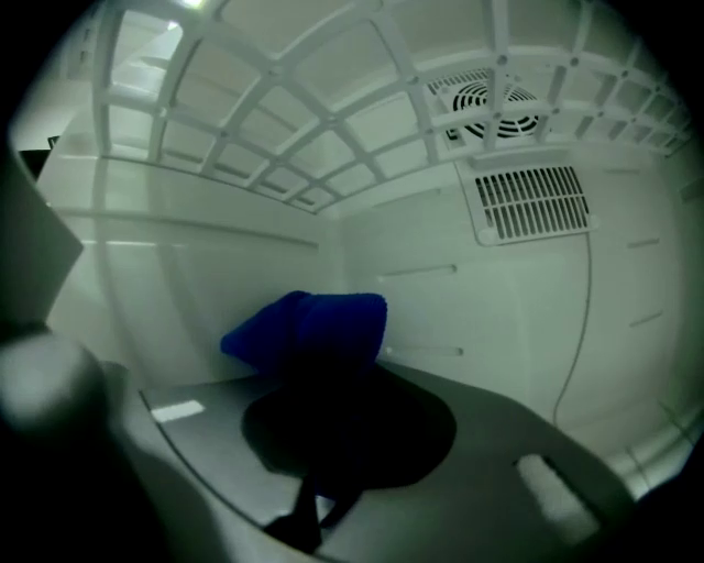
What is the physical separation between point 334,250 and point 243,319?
9.5 cm

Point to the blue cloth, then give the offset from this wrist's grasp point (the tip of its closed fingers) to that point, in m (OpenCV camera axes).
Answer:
[315,324], offset (-0.015, -0.027, -0.017)

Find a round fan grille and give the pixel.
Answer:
(520,124)

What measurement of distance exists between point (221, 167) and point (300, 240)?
2.92 inches

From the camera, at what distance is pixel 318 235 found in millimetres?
142

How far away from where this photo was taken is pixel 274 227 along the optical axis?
0.11m

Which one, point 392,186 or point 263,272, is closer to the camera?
point 263,272

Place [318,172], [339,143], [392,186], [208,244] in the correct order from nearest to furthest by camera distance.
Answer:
1. [208,244]
2. [318,172]
3. [392,186]
4. [339,143]

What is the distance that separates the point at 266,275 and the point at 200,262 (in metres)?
0.04

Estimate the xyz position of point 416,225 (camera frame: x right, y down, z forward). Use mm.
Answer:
(46, -39, 119)

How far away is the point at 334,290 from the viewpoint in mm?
148

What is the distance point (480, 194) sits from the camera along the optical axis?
95 mm

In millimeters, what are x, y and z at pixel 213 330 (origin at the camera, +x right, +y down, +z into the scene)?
(-71, 26, 67)

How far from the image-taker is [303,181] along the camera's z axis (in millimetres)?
101

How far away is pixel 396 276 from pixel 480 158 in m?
0.11

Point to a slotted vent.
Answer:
(534, 205)

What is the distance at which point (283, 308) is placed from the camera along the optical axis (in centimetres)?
9.9

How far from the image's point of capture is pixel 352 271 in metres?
0.14

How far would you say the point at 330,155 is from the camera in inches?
5.99

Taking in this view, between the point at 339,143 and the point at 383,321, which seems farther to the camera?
the point at 339,143
